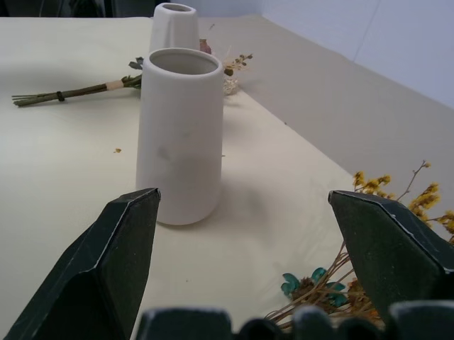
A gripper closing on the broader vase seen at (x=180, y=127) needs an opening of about 64 millimetres.
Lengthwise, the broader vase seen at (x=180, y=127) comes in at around 143 millimetres.
